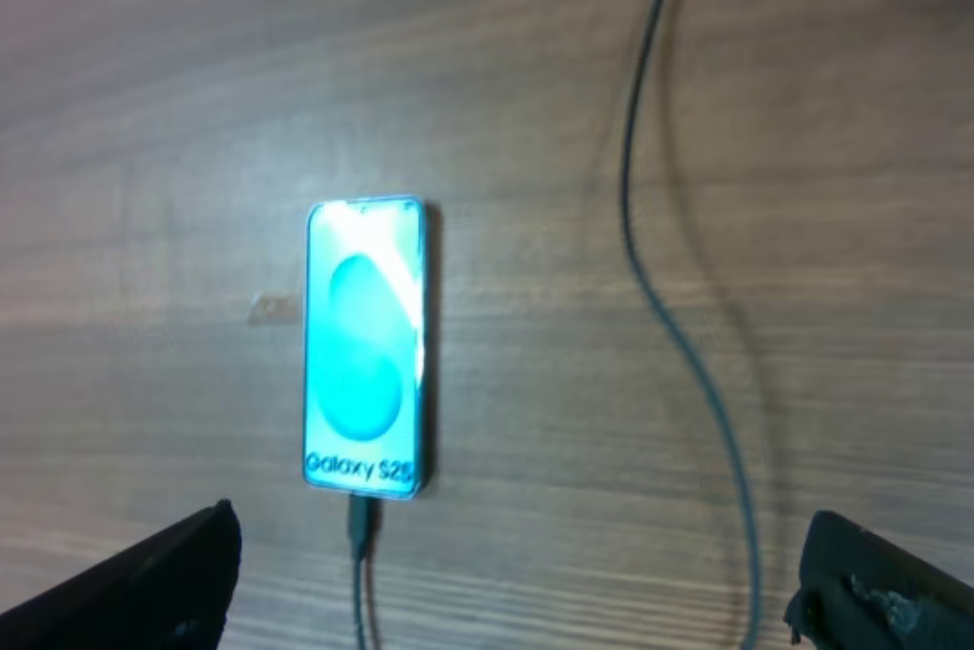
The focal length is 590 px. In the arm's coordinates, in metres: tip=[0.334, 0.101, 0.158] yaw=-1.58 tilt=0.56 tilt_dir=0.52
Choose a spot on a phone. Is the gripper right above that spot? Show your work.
Phone: at (365, 232)
Going straight down, the gripper lands at: (638, 421)
Error right in the image: about -0.136 m
Error up in the image: about 0.089 m
Image right, in the arm's axes = (cos(yaw), sin(yaw)) = (cos(-1.58), sin(-1.58)) = (-0.009, -1.000)
Image up, in the arm's axes = (-sin(yaw), cos(yaw)) = (1.000, -0.009)
Move = error right * image right + error up * image up = -0.136 * (-0.009, -1.000) + 0.089 * (1.000, -0.009) = (0.090, 0.135) m
Goal = tip + move = (0.334, 0.101) + (0.090, 0.135) = (0.424, 0.236) m
Length of the move = sqrt(0.090^2 + 0.135^2) = 0.162 m
Lined up (within 0.02 m)? 0.162 >= 0.02, so no
